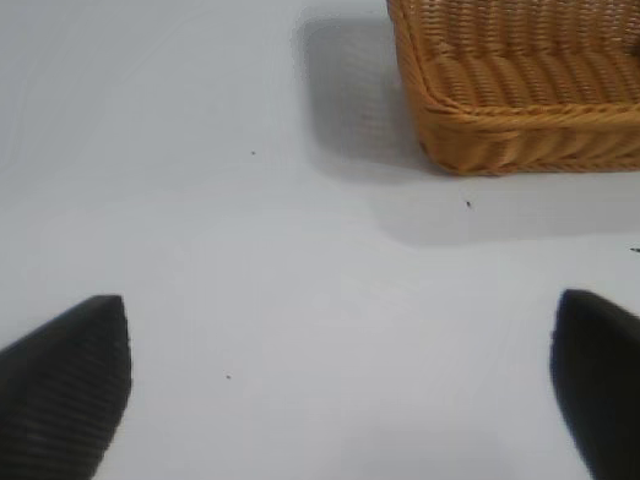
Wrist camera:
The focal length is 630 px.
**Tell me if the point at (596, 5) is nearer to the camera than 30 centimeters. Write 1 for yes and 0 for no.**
0

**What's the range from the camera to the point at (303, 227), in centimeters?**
Roughly 40.6 centimeters.

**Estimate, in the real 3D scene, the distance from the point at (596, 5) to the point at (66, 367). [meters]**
Straight line: 0.508 meters.

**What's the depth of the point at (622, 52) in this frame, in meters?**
It's roughly 0.512 meters from the lens.

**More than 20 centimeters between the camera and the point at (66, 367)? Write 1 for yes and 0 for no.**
0

